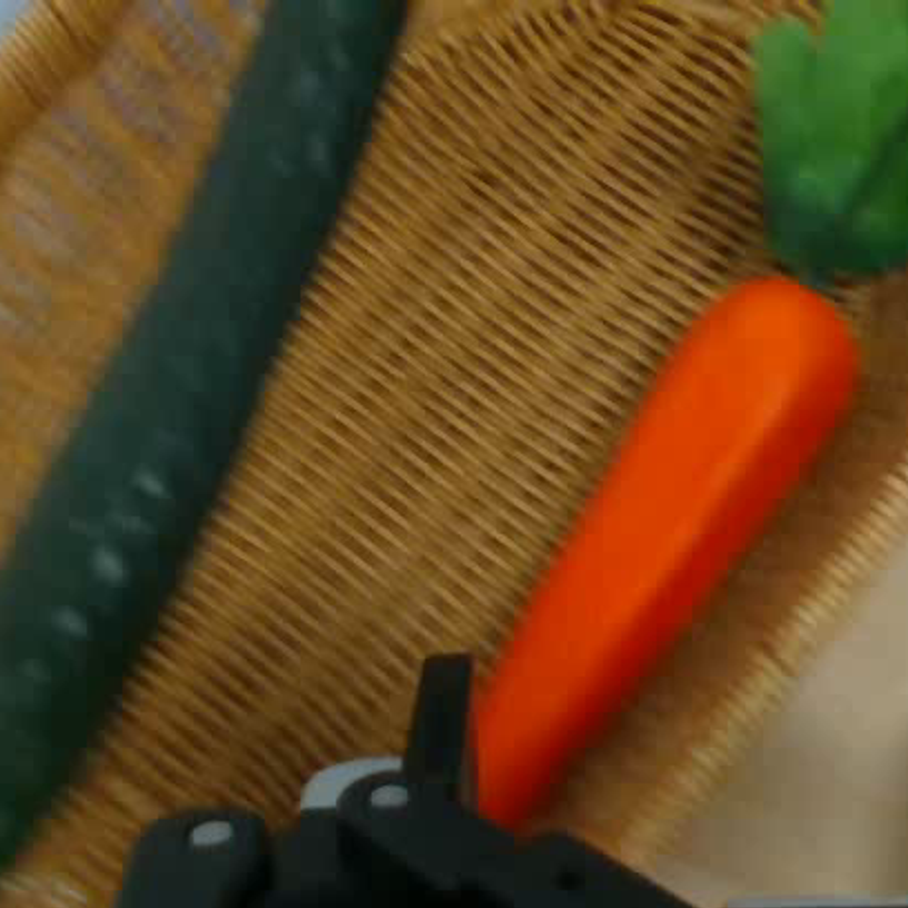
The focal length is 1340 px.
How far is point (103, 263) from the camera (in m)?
0.396
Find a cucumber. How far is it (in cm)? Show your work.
Location: (130, 510)
Endpoints: (56, 457), (200, 533)
Apparent size = √((200 − 56)² + (533 − 457)²) = 163 px
Real size ≈ 3.6 cm
Depth = focal length × real size ÷ apparent size = 1340 × 3.6 ÷ 163 = 29.6 cm
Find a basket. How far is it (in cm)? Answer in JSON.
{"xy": [504, 288], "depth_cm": 38.4}
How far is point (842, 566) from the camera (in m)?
0.273
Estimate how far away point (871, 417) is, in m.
0.324
